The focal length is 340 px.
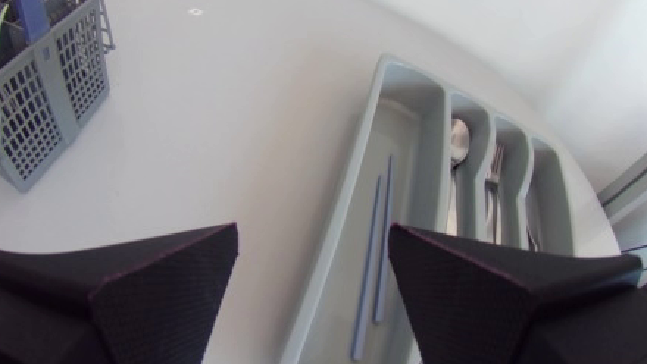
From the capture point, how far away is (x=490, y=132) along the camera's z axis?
34.7 cm

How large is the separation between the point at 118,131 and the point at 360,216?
23.9 centimetres

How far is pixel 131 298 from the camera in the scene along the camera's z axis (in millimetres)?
50

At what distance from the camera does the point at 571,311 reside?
0.141ft

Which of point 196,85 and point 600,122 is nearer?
point 196,85

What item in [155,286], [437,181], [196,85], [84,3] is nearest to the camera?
[155,286]

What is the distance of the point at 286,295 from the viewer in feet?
0.797

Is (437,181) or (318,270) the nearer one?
(318,270)

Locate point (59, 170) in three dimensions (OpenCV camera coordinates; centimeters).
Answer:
(-23.1, -0.2, 22.7)

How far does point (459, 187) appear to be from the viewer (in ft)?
1.153

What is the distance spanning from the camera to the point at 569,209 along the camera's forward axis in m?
0.323

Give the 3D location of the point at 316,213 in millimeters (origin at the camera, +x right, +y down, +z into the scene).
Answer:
(-6, 27, 289)

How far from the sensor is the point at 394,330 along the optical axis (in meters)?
0.235

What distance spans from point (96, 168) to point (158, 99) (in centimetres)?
9.9

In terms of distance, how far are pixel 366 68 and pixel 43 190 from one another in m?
0.408

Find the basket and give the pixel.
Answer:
[30, 90]

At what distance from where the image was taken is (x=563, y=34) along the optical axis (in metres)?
0.478
